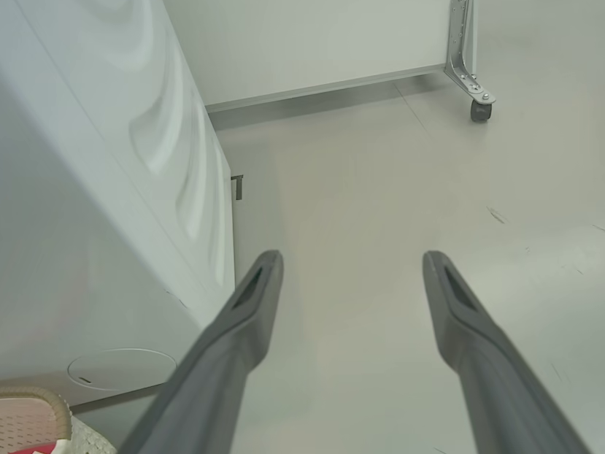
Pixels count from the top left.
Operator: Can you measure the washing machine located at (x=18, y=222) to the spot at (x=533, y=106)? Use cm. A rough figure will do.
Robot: Roughly 95cm.
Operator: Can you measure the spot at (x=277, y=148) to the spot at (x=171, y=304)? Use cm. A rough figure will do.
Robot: Roughly 56cm.
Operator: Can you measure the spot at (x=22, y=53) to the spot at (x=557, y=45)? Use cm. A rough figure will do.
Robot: Roughly 129cm.
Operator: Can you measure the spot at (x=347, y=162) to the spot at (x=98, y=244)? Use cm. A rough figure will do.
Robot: Roughly 56cm.
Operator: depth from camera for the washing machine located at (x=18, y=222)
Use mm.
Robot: Roughly 251mm.
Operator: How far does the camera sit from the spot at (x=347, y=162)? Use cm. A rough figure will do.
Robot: Roughly 76cm.
